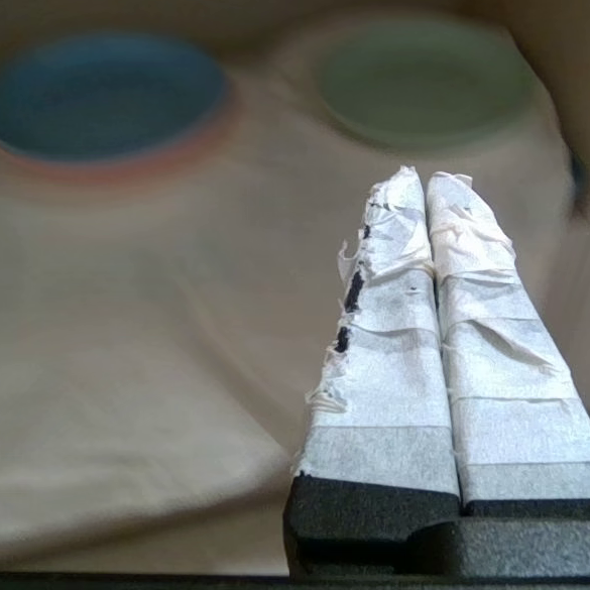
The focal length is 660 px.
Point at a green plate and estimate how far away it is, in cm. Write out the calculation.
Location: (424, 80)
Edge pixels: (318, 90), (534, 81)
Apparent size = √((534 - 318)² + (90 - 81)²) = 216 px
True size ≈ 19.1 cm
Depth = focal length · true size / apparent size = 660 · 19.1 / 216 = 58.4 cm
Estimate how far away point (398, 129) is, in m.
0.530
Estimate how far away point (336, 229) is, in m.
0.499
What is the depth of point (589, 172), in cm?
56.9
